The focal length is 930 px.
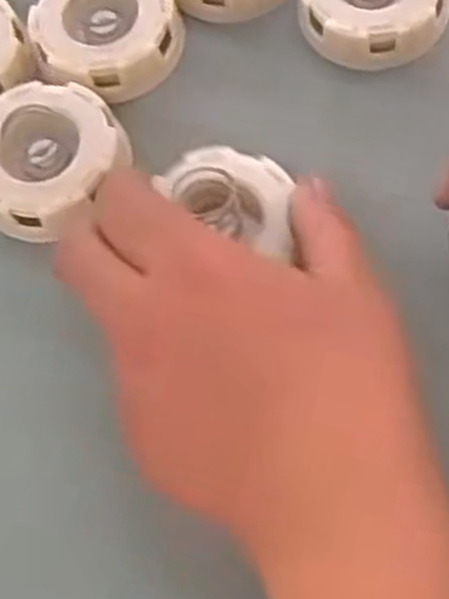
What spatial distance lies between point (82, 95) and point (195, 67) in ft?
0.167

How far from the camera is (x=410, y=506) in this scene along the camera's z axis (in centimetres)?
26.2

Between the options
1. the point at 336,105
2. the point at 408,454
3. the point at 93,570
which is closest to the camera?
the point at 408,454

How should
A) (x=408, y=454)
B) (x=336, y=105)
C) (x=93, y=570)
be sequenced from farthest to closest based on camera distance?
(x=336, y=105) > (x=93, y=570) > (x=408, y=454)

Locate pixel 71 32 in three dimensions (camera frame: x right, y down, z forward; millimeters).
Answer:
(-62, -109, 372)

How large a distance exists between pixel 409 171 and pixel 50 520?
0.181 m

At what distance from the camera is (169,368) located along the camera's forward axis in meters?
0.272

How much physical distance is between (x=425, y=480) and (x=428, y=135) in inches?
5.75

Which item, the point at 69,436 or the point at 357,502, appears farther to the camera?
the point at 69,436

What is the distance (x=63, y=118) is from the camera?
1.173 feet

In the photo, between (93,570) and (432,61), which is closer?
(93,570)

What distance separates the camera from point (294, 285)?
27.8 cm

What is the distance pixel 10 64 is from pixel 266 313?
6.83 inches

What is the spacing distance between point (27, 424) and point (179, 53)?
159 millimetres

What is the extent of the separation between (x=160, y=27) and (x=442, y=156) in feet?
0.412

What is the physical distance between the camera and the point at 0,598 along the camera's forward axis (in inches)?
12.60

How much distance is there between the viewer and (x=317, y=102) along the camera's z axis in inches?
14.25

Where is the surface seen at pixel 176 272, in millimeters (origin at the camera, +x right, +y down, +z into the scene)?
(-14, -8, 273)

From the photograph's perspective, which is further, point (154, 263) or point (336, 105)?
point (336, 105)

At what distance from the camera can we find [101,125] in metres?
0.357

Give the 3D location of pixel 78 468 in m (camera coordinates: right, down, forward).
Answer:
(-0.051, 0.058, 0.333)

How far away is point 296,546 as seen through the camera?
0.871 feet

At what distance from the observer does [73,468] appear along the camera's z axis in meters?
0.333
